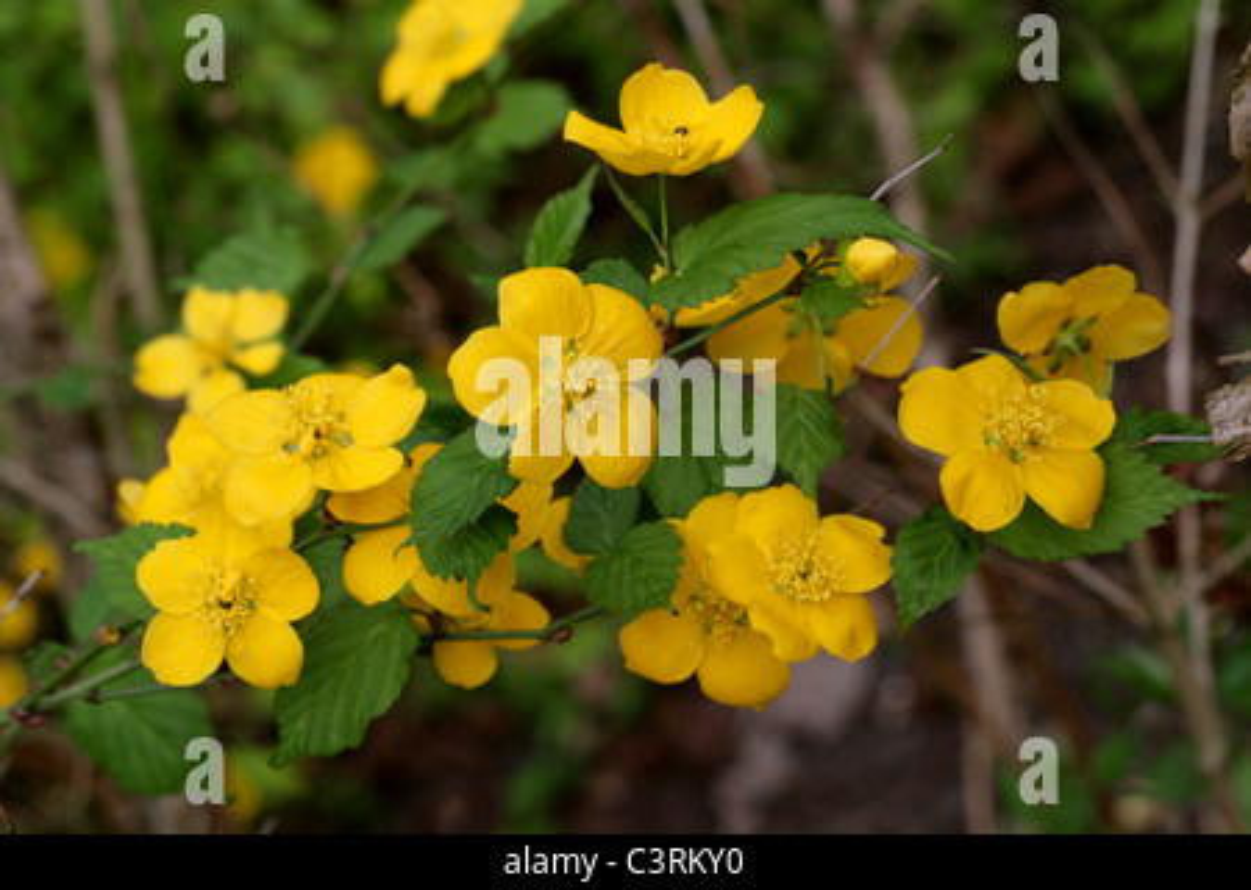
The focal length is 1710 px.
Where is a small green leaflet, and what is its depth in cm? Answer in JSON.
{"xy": [768, 240], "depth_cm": 30.7}
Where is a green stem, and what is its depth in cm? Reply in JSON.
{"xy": [735, 318], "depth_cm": 32.0}
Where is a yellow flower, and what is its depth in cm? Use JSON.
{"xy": [1010, 440], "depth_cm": 31.9}
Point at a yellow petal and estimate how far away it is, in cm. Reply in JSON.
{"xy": [546, 304], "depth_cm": 30.7}
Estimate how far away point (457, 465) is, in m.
0.307
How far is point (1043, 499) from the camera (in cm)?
31.6
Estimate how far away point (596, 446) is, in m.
0.302
